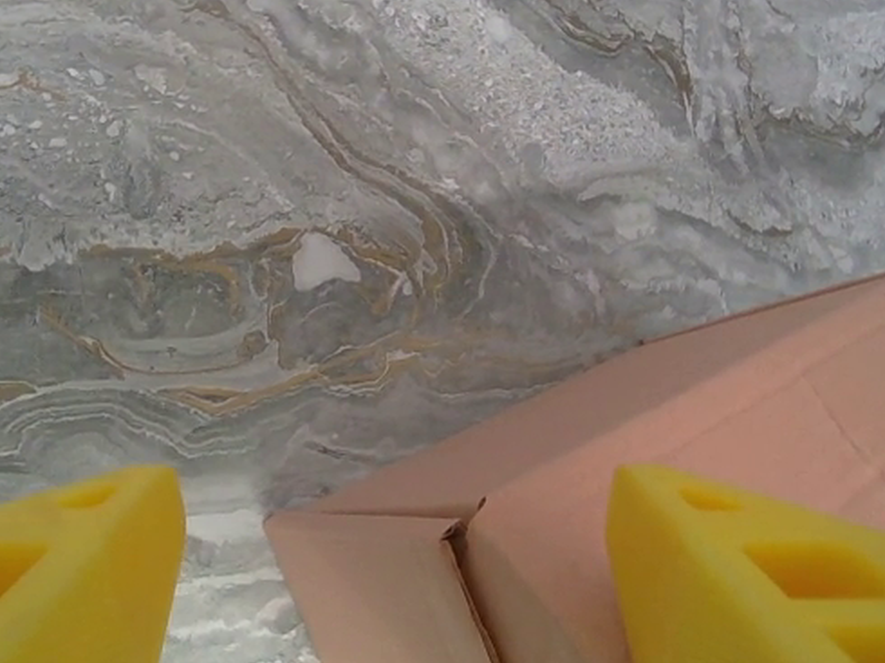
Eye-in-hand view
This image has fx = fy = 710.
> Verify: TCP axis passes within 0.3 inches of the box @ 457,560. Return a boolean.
false
